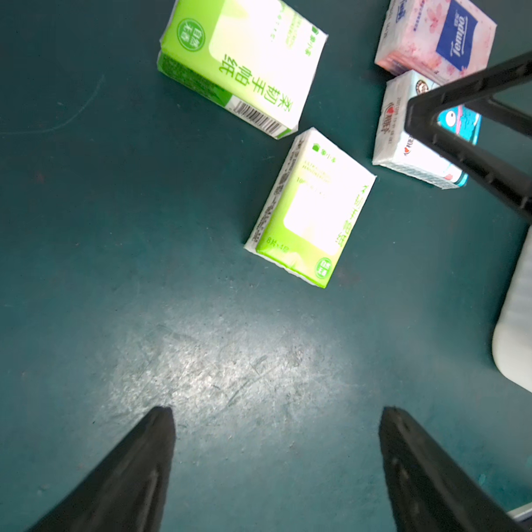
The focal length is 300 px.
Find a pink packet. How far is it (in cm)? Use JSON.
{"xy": [438, 36], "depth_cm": 18.3}
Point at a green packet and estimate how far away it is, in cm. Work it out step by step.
Position in the image: (319, 193)
Edges: (284, 268), (340, 149)
Size in the image = √((340 - 284)² + (268 - 149)²) = 132 px
Actual size ≈ 7.1 cm
Distance from the camera = focal length · actual size / size in the image = 300 · 7.1 / 132 = 16.1 cm
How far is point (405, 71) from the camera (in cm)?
19.4
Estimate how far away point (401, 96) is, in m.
0.19
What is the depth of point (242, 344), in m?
0.19
